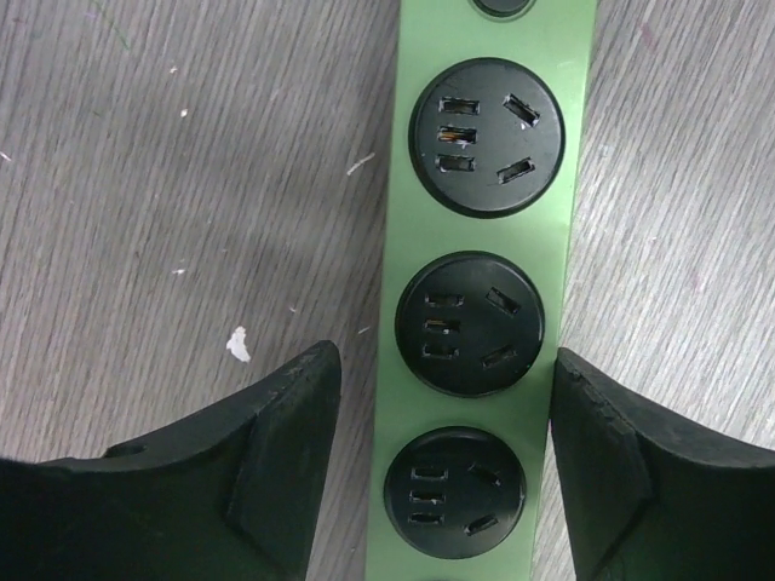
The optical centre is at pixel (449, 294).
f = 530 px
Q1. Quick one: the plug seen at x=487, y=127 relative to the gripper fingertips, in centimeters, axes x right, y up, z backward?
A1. (1.1, 5.6, 2.9)

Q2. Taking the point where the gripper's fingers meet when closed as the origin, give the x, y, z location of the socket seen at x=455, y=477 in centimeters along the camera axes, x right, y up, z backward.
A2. (0.4, -2.9, 1.7)

